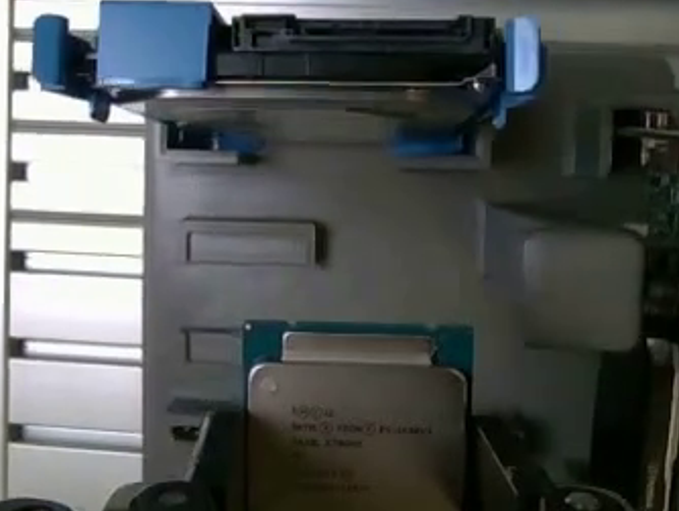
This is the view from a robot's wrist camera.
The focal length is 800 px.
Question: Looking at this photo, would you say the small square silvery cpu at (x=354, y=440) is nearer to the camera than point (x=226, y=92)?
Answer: Yes

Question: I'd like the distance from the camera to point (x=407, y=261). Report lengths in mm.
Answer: The depth is 338 mm.

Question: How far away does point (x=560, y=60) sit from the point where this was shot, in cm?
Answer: The camera is 32.8 cm from point (x=560, y=60).

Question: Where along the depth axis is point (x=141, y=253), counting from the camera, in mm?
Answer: The camera is 348 mm from point (x=141, y=253).

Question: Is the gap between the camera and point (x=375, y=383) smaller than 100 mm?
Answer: No

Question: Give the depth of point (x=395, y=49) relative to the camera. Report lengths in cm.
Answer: I'd estimate 18.4 cm.

